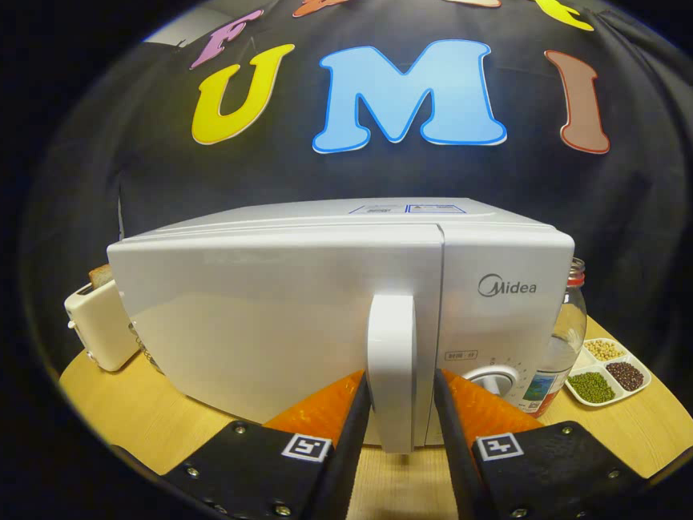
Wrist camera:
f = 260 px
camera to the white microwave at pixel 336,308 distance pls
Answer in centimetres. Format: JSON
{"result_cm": 12.6}

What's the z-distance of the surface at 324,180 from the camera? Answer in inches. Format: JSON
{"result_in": 18.8}

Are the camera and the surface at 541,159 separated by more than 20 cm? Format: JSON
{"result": true}

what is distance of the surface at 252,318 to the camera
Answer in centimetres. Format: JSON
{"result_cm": 14.2}

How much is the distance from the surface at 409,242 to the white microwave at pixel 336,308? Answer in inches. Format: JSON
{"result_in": 2.0}

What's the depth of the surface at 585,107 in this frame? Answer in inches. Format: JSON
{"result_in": 9.9}

